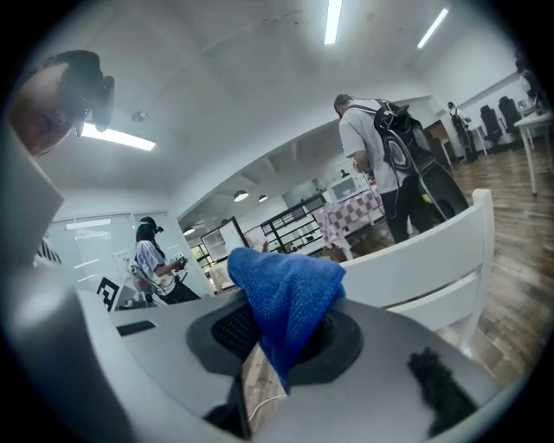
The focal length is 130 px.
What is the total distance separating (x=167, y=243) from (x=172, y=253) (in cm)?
24.5

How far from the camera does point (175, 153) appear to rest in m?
2.337

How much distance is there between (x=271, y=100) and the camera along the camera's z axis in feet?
7.390

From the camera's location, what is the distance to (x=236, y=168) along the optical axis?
2.460 m

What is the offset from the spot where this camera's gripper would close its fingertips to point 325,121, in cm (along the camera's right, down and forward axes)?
(93.0, -207.8, 206.0)

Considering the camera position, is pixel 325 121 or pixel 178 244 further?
pixel 178 244

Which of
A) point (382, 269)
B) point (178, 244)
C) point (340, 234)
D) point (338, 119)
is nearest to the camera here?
point (382, 269)

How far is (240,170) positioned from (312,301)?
274.9cm

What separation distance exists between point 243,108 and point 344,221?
3.123 m

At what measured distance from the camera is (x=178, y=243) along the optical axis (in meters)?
2.479

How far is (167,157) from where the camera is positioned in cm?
226.0

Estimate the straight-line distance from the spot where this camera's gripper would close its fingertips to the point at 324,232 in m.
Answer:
1.872

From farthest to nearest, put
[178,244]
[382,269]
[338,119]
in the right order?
[178,244]
[338,119]
[382,269]

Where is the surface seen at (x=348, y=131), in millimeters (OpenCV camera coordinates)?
(451, -593, 690)

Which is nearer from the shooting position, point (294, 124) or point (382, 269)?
point (382, 269)

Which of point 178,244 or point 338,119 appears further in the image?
point 178,244

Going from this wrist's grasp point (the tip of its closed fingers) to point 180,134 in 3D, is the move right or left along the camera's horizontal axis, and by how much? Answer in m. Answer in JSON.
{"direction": "left", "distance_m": 2.097}

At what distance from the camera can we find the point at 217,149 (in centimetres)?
249.6

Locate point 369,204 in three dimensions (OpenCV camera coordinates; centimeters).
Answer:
(95.3, -18.2, 121.6)

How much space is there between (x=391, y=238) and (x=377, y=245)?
0.730ft

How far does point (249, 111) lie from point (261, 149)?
1.050 m

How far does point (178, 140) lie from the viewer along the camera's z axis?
2146mm

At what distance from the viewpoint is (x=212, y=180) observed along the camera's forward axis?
100.40 inches

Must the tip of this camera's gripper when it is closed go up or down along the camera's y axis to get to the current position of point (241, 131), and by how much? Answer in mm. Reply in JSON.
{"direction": "up", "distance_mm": 1977}

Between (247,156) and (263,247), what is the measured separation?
72.71 inches

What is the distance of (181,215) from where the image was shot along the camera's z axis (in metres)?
2.705

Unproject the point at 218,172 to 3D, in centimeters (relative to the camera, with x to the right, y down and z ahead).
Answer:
(-129.1, -104.5, 252.3)
